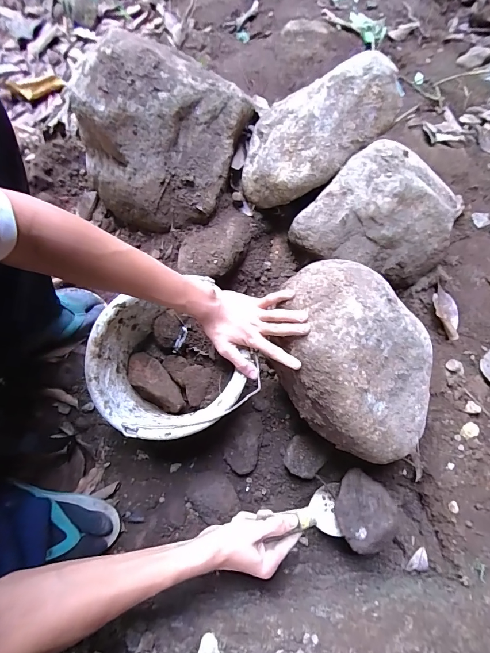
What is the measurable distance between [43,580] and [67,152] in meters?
0.77

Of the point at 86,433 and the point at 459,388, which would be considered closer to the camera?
the point at 459,388

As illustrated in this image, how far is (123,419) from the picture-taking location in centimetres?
47.6

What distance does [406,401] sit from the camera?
0.47 metres

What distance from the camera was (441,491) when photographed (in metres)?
0.52

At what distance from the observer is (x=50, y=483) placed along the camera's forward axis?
563 millimetres

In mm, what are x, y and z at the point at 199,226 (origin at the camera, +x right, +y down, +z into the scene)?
(-87, -190, 633)

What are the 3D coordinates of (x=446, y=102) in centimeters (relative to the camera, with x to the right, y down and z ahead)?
(43.9, -48.8, 72.8)

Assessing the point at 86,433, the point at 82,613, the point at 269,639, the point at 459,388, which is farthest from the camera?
the point at 86,433

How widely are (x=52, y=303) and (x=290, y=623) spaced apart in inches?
24.85

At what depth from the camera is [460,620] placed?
0.42 m

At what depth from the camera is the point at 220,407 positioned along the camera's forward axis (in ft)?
1.59

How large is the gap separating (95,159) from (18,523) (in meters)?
0.61

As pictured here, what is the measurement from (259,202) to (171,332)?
0.995 ft

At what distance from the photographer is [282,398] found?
62.2cm

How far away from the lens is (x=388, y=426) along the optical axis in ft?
1.50

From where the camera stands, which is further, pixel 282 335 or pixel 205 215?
pixel 205 215

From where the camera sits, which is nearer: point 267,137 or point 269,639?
point 269,639

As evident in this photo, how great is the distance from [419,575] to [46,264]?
0.65 meters

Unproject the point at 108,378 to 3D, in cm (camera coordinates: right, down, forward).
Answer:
(-21.2, 8.1, 51.9)

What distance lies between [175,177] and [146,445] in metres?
0.49

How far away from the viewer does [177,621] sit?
0.44 metres

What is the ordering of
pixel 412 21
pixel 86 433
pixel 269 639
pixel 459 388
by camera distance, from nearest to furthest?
1. pixel 269 639
2. pixel 459 388
3. pixel 86 433
4. pixel 412 21
